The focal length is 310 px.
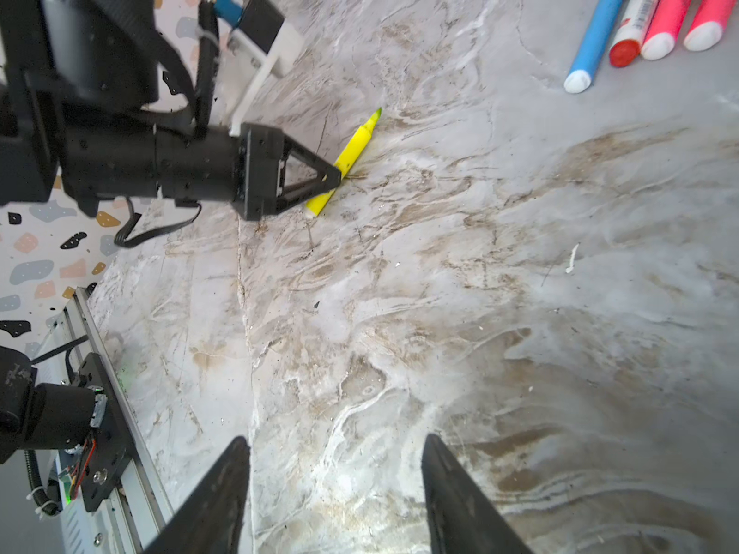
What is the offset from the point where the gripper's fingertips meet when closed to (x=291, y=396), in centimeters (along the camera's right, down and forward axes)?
(-5.2, 4.1, 15.2)

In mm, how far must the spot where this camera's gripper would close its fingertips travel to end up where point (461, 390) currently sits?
124

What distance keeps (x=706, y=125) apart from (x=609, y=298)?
0.361 ft

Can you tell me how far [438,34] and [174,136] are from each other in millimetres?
286

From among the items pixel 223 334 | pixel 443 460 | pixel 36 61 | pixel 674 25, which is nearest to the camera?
pixel 443 460

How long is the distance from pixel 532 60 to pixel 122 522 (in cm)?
52.9

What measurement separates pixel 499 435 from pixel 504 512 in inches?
1.31

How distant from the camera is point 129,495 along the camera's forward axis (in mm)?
281

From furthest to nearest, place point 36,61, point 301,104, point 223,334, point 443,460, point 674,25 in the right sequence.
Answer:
point 301,104
point 223,334
point 674,25
point 36,61
point 443,460

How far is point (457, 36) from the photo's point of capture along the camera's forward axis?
321mm

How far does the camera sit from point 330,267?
27.9 cm

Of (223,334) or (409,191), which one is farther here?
(223,334)

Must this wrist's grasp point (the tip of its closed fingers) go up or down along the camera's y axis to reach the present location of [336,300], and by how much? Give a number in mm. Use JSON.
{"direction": "up", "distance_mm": 31}

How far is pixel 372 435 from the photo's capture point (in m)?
0.209

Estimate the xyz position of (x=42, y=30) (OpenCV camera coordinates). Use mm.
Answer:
(-169, -120, 142)

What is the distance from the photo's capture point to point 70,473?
0.322m

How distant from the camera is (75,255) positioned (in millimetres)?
513

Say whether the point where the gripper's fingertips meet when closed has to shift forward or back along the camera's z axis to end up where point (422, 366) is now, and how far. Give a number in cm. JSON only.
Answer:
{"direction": "forward", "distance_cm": 11.9}

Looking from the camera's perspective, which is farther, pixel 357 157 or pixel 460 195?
pixel 357 157

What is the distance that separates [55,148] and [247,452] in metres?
0.216

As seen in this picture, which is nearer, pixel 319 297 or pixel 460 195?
pixel 460 195

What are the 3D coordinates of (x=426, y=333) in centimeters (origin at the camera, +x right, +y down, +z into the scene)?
(3.8, 3.6, 22.0)

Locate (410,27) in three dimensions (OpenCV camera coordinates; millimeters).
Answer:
(45, -270, 363)

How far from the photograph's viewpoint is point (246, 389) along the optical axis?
10.56 inches

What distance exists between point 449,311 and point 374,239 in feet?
0.289

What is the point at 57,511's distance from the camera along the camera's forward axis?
12.68 inches

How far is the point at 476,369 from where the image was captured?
0.652ft
